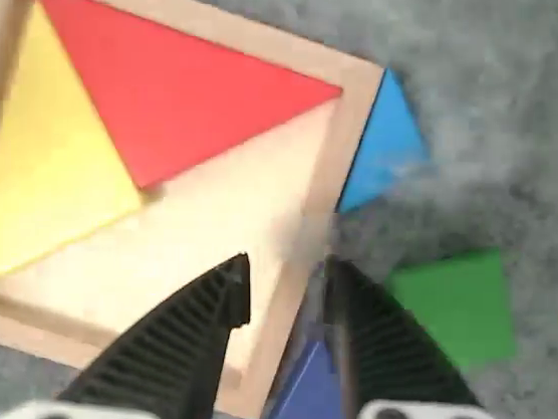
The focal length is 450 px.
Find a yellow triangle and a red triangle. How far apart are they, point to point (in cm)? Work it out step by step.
Yellow triangle: pixel (58, 182), depth ≈ 14.5 cm
Red triangle: pixel (177, 96), depth ≈ 14.1 cm
Difference in the image plane ≈ 4.6 cm
Depth difference = 14.5 − 14.1 = 0.4 cm
Distance = √(difference in the image plane² + depth difference²) = √(4.6² + 0.4²) = 4.6 cm
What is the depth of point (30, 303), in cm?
15.4
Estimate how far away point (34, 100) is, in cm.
14.3
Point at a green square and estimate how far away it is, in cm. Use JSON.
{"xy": [455, 296], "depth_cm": 15.0}
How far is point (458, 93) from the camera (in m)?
0.15
